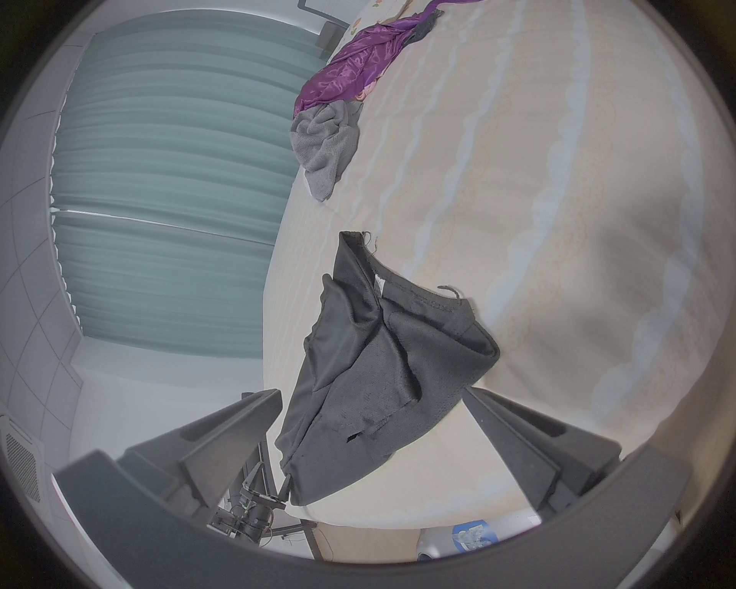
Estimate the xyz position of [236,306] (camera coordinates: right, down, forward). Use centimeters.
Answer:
(-135.2, 12.0, 182.7)

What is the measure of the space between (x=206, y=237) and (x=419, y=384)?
1.89m

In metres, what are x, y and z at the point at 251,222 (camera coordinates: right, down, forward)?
(-0.945, -0.583, 1.422)

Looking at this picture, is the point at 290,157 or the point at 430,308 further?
the point at 290,157

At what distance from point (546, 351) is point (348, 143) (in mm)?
384

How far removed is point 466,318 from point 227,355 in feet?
9.37

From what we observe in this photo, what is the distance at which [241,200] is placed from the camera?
128.9cm

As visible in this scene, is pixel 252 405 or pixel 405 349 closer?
pixel 252 405

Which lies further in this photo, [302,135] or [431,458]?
[302,135]

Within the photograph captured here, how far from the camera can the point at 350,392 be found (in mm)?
187

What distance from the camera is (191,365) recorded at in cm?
184.4

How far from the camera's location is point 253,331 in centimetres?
210.3

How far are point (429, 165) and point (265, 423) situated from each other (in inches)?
8.54

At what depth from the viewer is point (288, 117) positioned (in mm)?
1059

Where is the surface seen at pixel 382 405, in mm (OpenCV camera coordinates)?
(12, 88, 146)

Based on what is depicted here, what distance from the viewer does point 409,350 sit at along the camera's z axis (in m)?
0.14

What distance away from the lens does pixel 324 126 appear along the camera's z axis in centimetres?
29.1

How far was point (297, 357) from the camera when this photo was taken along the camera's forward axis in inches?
16.06

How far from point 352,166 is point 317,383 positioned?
346mm

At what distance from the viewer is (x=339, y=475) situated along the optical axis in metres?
0.19

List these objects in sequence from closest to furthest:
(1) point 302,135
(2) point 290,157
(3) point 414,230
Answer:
(3) point 414,230 < (1) point 302,135 < (2) point 290,157

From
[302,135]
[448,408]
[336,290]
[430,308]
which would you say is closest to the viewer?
[448,408]

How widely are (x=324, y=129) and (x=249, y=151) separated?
1327 millimetres
